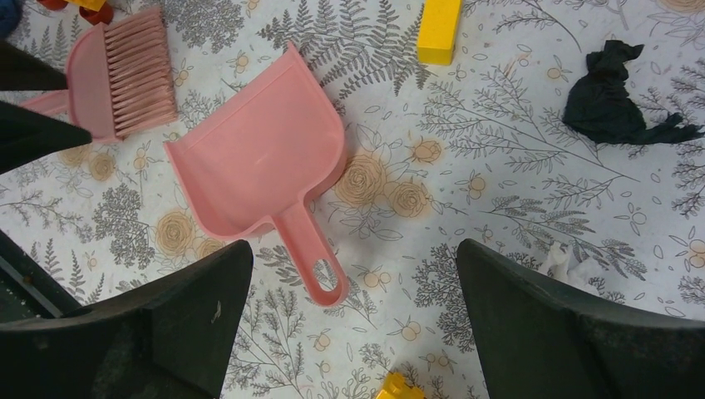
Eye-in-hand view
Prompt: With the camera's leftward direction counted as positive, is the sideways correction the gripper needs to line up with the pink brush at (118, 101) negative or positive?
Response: positive

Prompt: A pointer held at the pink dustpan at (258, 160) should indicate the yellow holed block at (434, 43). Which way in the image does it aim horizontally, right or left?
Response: right

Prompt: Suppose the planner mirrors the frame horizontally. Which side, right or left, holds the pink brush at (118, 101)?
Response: right

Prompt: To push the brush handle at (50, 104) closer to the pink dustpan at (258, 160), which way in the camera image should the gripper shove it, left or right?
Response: right

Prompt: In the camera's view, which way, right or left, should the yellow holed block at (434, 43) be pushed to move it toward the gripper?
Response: left

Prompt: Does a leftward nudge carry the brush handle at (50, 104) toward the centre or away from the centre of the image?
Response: away from the centre

